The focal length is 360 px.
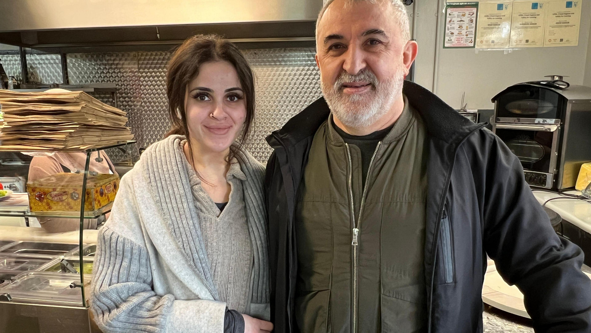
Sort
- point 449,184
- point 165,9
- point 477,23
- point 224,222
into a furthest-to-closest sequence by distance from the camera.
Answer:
point 477,23 → point 165,9 → point 224,222 → point 449,184

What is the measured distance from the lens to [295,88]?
9.41ft

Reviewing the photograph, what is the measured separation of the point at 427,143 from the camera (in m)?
1.02

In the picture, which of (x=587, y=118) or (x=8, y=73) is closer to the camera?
(x=587, y=118)

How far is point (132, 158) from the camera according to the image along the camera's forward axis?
113 inches

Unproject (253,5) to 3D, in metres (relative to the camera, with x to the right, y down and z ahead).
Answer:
(-0.25, -0.95, 2.11)

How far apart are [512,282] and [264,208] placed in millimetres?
744

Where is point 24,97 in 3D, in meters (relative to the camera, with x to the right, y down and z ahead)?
(-0.94, -0.24, 1.24)

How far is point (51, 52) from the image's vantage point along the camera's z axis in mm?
2926

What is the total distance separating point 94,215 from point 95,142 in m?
0.27

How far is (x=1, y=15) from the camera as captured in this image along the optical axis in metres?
2.30

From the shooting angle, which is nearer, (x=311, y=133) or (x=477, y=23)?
(x=311, y=133)

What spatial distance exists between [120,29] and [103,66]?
2.25 ft

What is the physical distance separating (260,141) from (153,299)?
2.02 m

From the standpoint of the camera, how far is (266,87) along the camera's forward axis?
9.46ft

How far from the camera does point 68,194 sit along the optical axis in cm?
122

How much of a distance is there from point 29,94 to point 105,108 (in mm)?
235

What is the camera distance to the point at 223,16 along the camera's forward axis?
2135 millimetres

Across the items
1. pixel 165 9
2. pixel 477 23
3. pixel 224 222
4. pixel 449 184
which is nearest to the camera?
pixel 449 184

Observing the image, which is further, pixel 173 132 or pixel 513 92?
pixel 513 92

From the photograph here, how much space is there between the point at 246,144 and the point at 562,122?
6.53 ft

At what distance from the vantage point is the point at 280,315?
1.05 m

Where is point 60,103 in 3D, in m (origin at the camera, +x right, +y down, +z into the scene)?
(-0.81, -0.22, 1.24)
